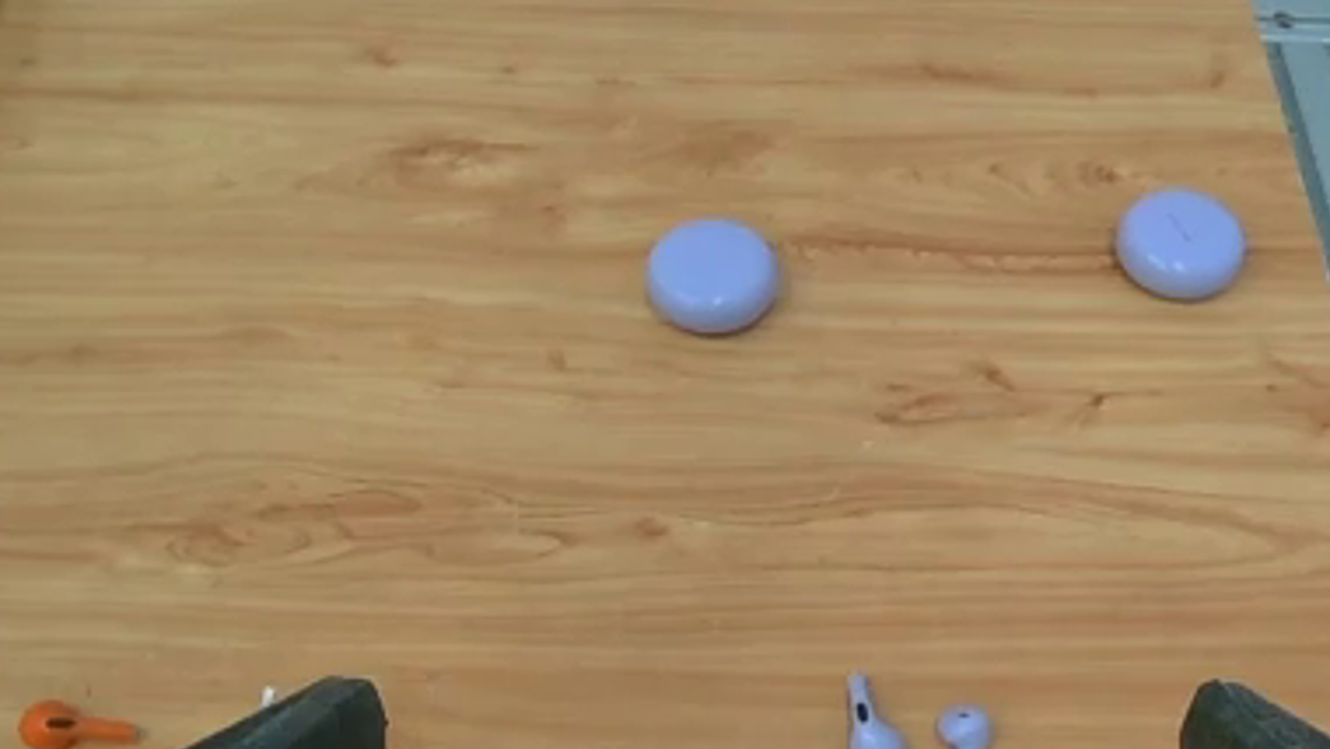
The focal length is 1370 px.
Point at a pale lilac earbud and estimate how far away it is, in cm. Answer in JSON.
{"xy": [967, 726], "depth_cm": 42.3}
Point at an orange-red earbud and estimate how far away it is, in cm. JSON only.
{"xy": [50, 726], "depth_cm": 40.7}
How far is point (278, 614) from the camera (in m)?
0.441
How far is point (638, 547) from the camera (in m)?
0.462
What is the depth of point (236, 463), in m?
0.473
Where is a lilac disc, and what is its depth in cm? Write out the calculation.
Location: (712, 271)
Edge pixels: (649, 276), (778, 276)
Span in pixels = 778 - 649 = 129 px
Actual span ≈ 4.8 cm
Depth = focal length × actual span / span in pixels = 1370 × 4.8 / 129 = 51.0 cm
